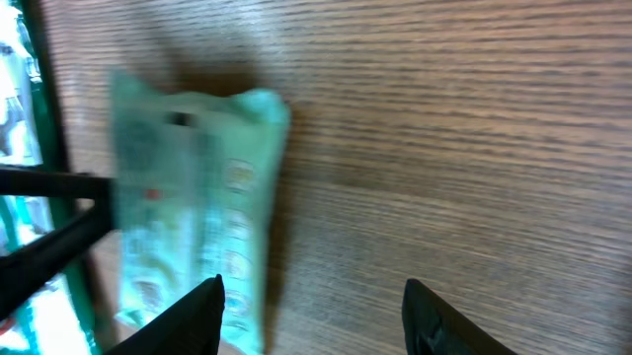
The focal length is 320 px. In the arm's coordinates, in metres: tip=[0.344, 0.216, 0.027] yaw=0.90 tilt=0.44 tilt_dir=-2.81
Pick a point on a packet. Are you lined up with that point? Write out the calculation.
Packet: at (200, 142)
Going straight down, the gripper lands at: (348, 245)
Offset right in the image ≈ -0.053 m
Offset up in the image ≈ 0.041 m
Image right, in the arm's axes = (cos(yaw), sin(yaw)) = (cos(0.90), sin(0.90)) = (0.622, 0.783)
Image up, in the arm's axes = (-sin(yaw), cos(yaw)) = (-0.783, 0.622)
Move = offset right × image right + offset up × image up = -0.053 × (0.622, 0.783) + 0.041 × (-0.783, 0.622) = (-0.065, -0.016) m
Target = tip + move = (0.344, 0.216) + (-0.065, -0.016) = (0.279, 0.200) m
Distance to move = √((-0.065)² + (-0.016)²) = 0.067 m
Lined up (within 0.02 m)? 0.067 ≥ 0.02, so no
